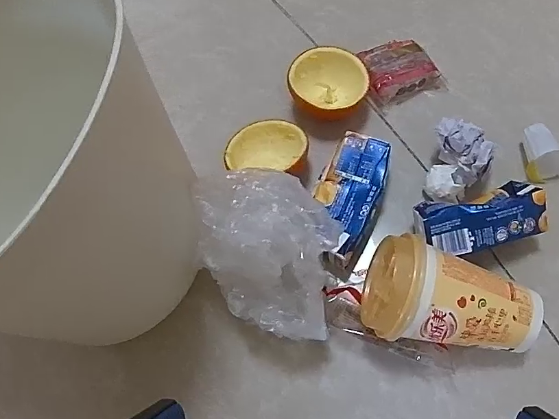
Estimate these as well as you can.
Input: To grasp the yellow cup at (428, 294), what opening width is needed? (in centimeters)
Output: The yellow cup at (428, 294) measures 6.3 centimeters across.
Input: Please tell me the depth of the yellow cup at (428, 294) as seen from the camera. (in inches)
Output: The z-distance from the camera to the yellow cup at (428, 294) is 13.7 inches.
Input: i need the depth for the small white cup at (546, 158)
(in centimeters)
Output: The small white cup at (546, 158) appears at a camera distance of 43.5 centimeters.
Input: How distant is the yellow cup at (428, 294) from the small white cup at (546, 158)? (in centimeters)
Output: Measured point to point, the small white cup at (546, 158) and the yellow cup at (428, 294) are 19.7 centimeters apart.
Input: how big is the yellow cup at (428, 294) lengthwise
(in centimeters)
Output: Measured end to end, the yellow cup at (428, 294) is approximately 14.1 centimeters.
